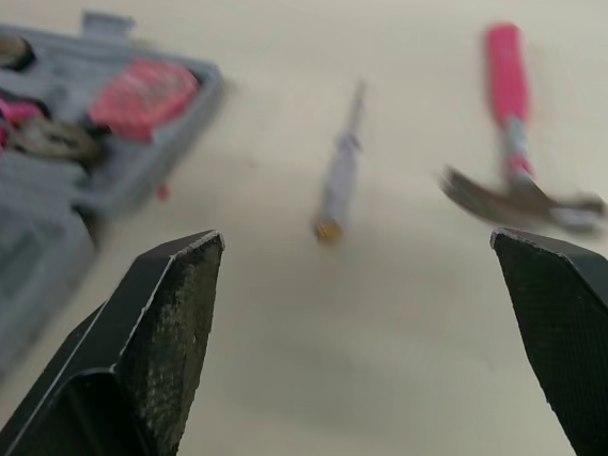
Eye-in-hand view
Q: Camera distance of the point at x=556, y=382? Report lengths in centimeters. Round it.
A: 7cm
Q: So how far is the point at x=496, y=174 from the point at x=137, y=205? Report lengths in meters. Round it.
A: 0.19m
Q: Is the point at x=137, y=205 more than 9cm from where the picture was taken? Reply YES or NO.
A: YES
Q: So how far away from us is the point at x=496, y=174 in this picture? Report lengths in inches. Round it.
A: 9in
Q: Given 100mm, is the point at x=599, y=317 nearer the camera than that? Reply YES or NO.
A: YES
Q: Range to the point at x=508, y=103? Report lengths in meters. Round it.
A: 0.25m
